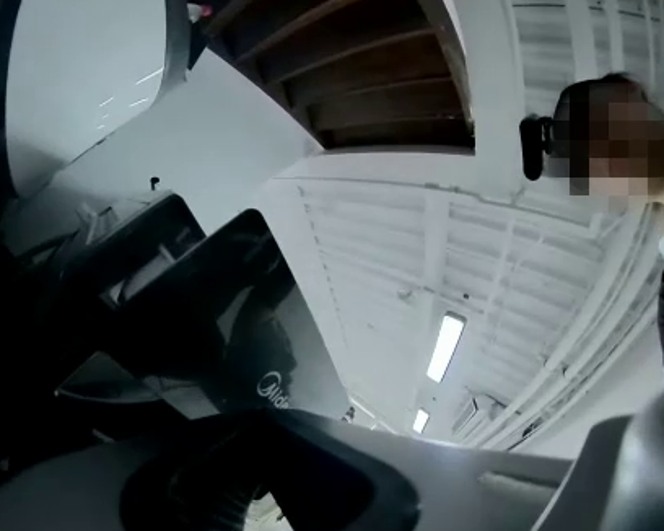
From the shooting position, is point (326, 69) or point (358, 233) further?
point (358, 233)

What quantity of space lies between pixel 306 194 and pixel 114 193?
213.0 cm

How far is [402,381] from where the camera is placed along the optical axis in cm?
425.1

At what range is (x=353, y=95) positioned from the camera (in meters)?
1.563

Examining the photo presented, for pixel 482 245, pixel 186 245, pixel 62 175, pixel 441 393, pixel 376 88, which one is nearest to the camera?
pixel 186 245

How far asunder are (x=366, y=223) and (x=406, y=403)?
394.4cm

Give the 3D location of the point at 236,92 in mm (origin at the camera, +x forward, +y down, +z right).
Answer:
(1426, -1214, -574)

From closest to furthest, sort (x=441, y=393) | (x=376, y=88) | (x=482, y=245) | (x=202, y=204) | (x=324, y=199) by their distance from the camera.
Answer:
(x=376, y=88) → (x=202, y=204) → (x=482, y=245) → (x=324, y=199) → (x=441, y=393)

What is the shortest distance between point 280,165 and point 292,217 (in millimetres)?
1401

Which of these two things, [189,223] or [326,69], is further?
[326,69]

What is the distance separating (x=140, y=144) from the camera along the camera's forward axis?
43.16 inches

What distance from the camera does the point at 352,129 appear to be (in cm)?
192.2

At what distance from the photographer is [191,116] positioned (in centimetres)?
126.9

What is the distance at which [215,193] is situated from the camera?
5.276 feet

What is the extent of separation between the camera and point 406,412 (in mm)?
4956

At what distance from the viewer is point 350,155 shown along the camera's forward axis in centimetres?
190.6

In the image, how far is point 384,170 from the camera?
182.2 centimetres

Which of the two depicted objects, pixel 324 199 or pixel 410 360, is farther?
pixel 410 360

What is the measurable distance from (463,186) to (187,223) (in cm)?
172.1

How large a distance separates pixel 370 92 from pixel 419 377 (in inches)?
146.64

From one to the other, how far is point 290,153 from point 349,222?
1078 mm

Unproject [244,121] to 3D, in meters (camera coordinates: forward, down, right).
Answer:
(1.560, -1.049, -0.563)

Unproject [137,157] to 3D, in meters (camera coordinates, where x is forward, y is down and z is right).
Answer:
(1.110, -0.697, -1.105)
